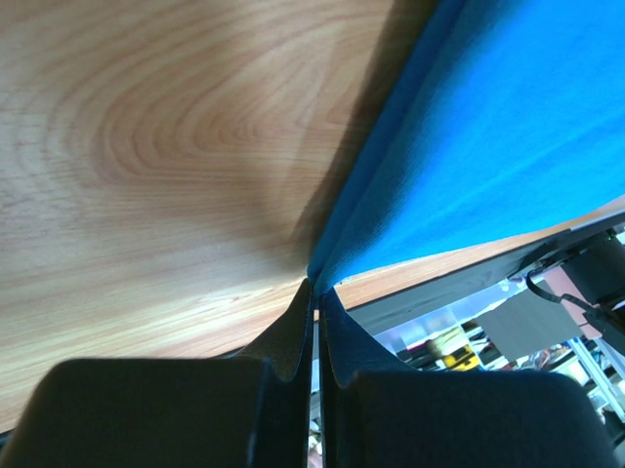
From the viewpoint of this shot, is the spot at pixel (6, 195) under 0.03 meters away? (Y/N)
N

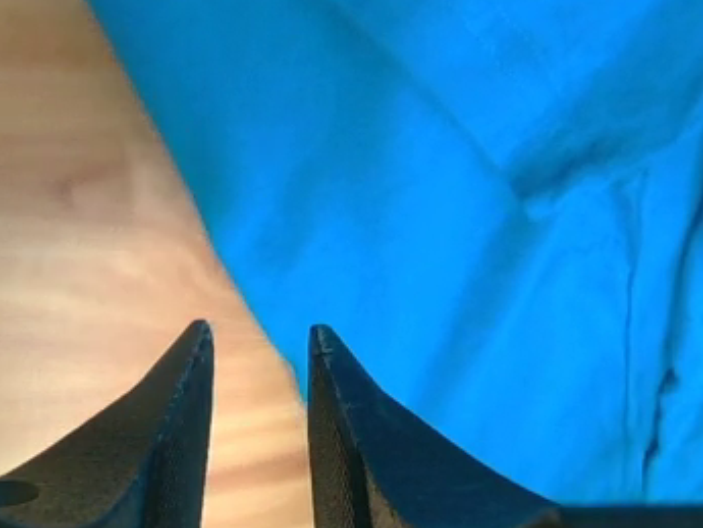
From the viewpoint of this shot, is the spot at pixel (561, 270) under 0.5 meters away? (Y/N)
Y

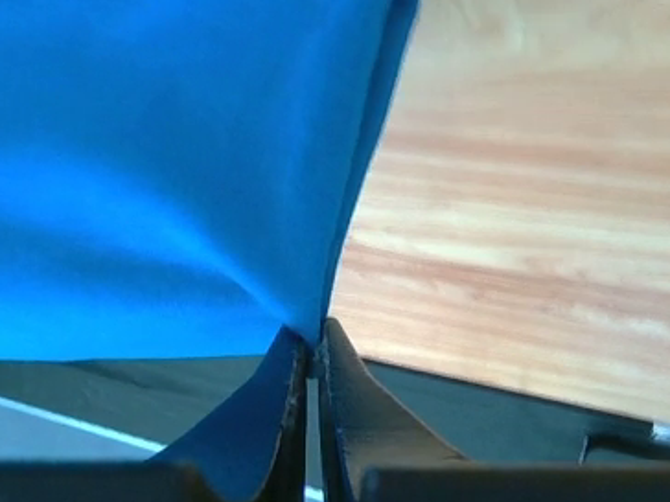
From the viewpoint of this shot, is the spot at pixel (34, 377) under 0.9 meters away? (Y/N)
Y

